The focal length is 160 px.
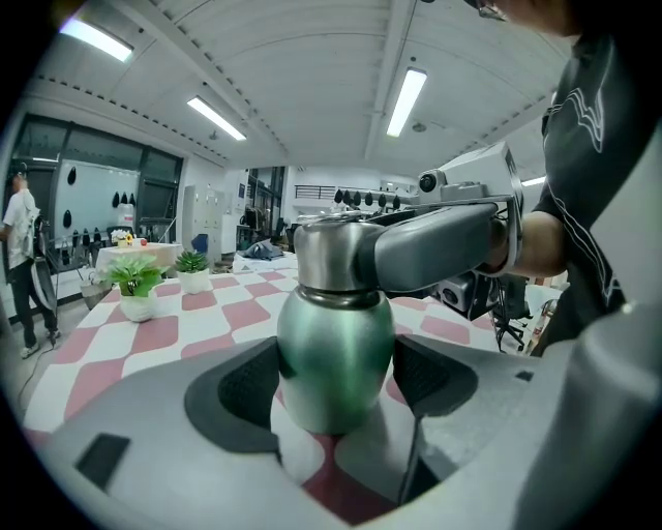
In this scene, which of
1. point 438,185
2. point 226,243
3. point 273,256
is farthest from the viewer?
point 226,243

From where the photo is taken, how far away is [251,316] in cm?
22.2

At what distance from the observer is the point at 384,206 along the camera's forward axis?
9.412 feet

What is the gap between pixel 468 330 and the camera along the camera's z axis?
0.206 meters

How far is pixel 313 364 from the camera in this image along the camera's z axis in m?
0.063

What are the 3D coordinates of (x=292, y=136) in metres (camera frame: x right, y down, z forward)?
(-0.835, -2.528, 2.593)

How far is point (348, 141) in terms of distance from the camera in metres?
2.697

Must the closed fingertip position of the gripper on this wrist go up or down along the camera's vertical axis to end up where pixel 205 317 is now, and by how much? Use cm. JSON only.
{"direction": "down", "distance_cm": 3.2}

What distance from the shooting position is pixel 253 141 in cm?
264.8

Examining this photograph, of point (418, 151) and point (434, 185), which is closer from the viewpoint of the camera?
point (434, 185)

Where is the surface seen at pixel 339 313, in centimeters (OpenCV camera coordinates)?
(0.3, 2.2, 6.4)

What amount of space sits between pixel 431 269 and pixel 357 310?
0.041 meters

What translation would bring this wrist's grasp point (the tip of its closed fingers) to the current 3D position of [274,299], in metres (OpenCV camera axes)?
(-0.124, 0.022, 0.182)

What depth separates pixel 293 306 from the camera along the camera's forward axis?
0.072 metres

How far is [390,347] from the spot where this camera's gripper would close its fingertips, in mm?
45

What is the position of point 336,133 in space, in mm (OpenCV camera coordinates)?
(57, -2419, 2449)

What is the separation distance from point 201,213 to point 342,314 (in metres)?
3.977

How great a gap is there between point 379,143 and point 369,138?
0.550 m

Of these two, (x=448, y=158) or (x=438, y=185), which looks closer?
(x=438, y=185)

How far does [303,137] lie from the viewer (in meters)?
2.636

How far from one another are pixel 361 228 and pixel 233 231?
4.780 m

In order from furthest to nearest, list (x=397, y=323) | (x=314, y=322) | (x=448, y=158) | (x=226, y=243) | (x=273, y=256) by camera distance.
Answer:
(x=226, y=243) → (x=448, y=158) → (x=273, y=256) → (x=397, y=323) → (x=314, y=322)

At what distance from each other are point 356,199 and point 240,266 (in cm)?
242.0

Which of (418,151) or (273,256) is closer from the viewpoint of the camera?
(273,256)

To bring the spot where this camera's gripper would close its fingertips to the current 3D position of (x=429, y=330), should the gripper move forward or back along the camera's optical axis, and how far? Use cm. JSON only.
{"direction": "forward", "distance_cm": 10.5}

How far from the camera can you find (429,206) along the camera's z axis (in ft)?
0.408

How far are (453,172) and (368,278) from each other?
132 millimetres
